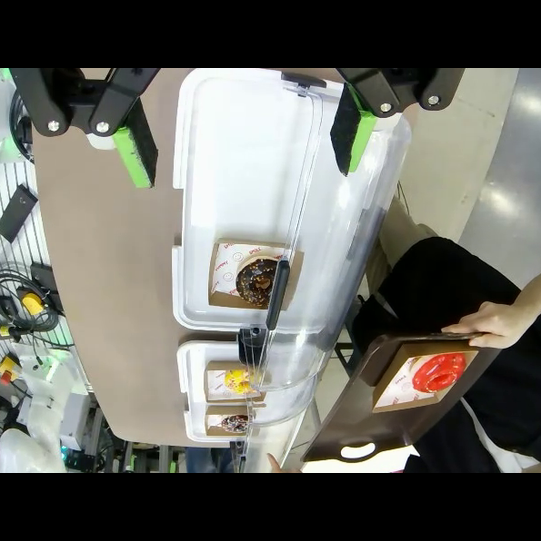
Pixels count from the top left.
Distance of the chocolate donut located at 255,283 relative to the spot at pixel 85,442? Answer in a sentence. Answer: I get 2.339 m.
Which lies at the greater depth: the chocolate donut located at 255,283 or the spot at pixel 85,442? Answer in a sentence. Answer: It's the spot at pixel 85,442.
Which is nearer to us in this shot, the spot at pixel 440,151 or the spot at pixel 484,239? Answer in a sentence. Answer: That would be the spot at pixel 440,151.
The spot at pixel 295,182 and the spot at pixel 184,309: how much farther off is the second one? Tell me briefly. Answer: Estimated 0.101 m.
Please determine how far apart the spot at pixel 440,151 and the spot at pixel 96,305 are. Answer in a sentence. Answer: I'd say 1.532 m.
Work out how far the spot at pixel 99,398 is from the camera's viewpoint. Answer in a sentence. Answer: That's 0.771 m.
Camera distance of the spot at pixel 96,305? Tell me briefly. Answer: 0.589 m from the camera.
